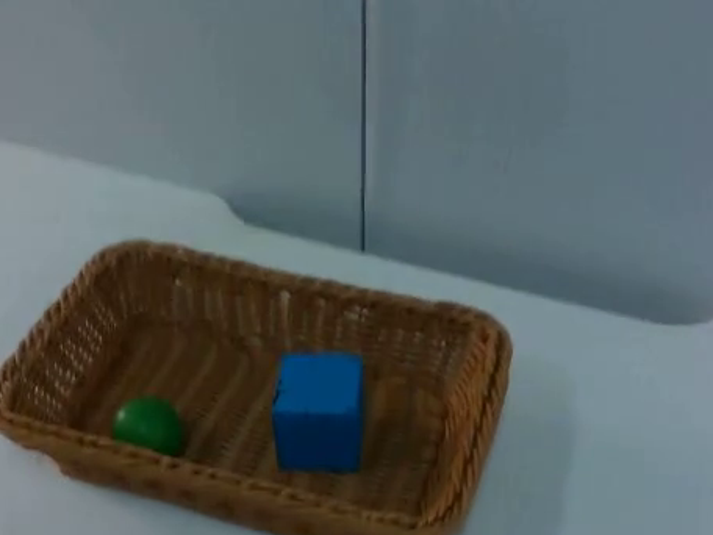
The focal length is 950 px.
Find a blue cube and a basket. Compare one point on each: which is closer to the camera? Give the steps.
Blue cube: at (319, 385), depth ≈ 54.8 cm
Basket: at (180, 326), depth ≈ 66.9 cm
Comparison: 54.8 < 66.9
Answer: blue cube
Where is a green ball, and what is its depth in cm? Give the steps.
Pixel: (149, 424)
Opposite edges: (118, 413), (182, 432)
Size in the image = √((182 - 118)² + (432 - 413)²) = 67 px
Real size ≈ 4.0 cm
Distance = focal length · real size / size in the image = 950 · 4.0 / 67 = 56.7 cm
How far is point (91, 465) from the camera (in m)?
0.565
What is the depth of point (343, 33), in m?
0.653
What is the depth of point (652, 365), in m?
0.649
